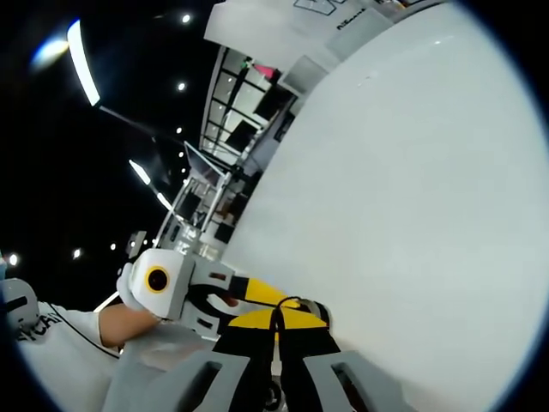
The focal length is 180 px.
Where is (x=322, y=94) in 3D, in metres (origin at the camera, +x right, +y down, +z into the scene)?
(0.179, -0.479, 0.568)

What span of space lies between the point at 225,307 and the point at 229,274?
21.5 centimetres

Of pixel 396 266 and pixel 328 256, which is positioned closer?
pixel 396 266

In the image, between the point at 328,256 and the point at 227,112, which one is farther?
the point at 227,112

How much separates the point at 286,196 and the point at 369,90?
279 millimetres

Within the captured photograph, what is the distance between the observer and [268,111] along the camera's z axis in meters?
2.837

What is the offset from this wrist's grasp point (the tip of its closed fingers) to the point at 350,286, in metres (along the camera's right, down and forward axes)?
(0.054, -0.008, 0.002)

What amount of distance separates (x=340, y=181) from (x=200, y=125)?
15.756 ft

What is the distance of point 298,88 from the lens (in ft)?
4.665

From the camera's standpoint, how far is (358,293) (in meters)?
0.117

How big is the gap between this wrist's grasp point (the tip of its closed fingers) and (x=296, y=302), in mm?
18

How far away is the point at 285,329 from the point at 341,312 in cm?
6.7

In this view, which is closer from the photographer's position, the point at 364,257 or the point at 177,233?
the point at 364,257

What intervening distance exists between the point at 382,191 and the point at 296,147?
37.9 centimetres

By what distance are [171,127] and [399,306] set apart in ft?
14.316

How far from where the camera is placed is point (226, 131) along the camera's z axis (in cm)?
410.2

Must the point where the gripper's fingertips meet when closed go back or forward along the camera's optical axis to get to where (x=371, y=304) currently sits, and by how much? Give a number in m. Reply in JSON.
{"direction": "back", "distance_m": 0.023}

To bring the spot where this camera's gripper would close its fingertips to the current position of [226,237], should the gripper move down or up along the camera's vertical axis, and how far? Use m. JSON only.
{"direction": "down", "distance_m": 0.355}

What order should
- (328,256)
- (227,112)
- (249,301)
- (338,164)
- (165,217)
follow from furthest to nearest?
(165,217), (227,112), (338,164), (328,256), (249,301)

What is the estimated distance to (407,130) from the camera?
0.452 ft

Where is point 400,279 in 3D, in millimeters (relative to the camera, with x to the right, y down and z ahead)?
(80, 40, 93)

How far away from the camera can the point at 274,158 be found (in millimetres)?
665

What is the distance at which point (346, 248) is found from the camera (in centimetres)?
15.3

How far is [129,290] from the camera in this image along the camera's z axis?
0.460ft

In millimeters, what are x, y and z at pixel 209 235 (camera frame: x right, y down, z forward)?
(-1449, 376, 3716)

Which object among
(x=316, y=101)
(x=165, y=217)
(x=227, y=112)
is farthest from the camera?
(x=165, y=217)

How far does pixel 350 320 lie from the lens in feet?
0.357
